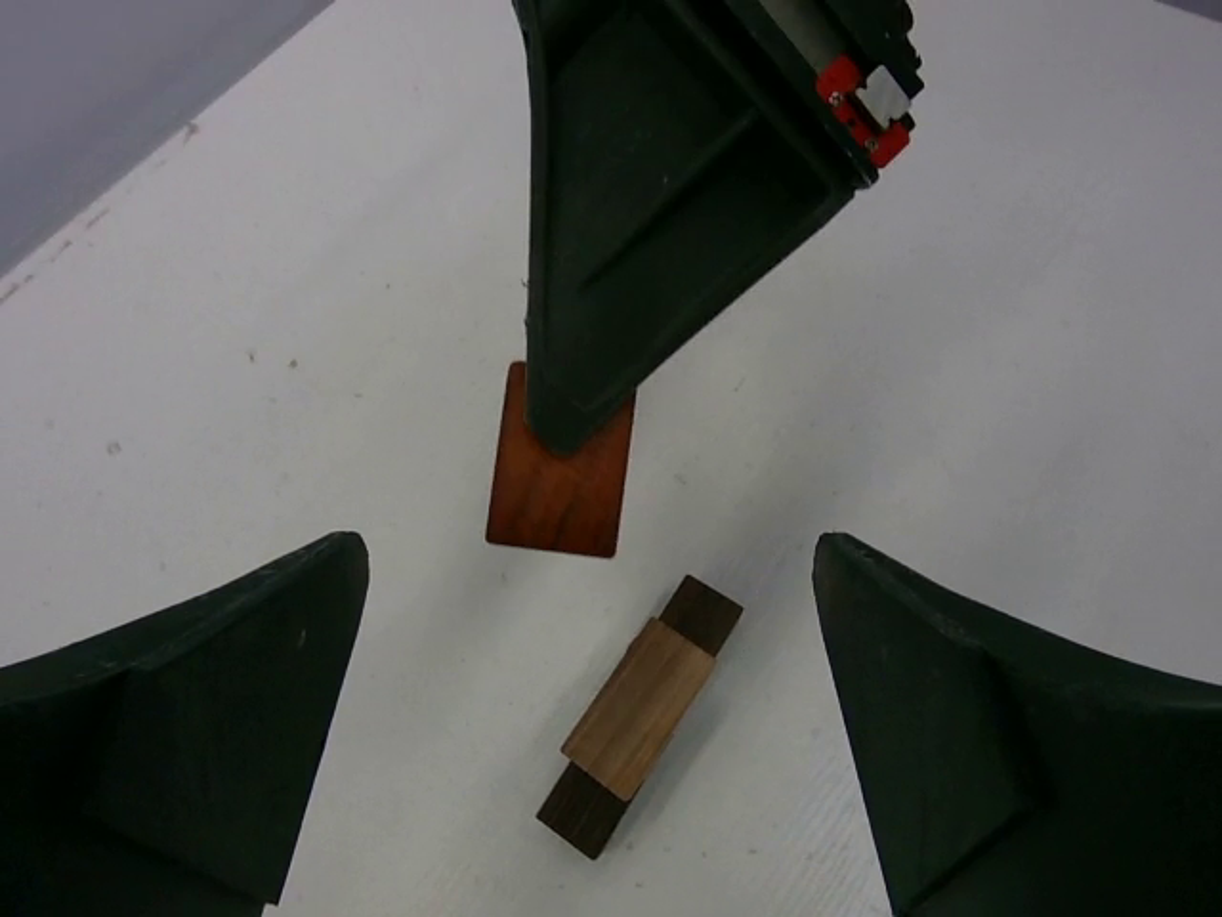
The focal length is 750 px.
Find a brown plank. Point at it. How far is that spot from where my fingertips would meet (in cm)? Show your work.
Where the fingertips would meet: pixel (581, 587), depth ≈ 14.8 cm
Brown plank: pixel (554, 501), depth ≈ 18.6 cm
Ahead = object depth - fingertip depth = 18.6 - 14.8 = 3.8 cm
Right of the fingertips ≈ -0.9 cm
Down from the fingertips ≈ -1.5 cm
Total distance = √(ahead² + right² + down²) = √(3.8² + (-0.9)² + (-1.5)²) = 4.2 cm
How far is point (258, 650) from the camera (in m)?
0.11
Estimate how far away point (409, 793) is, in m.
0.34
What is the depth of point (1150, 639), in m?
0.35
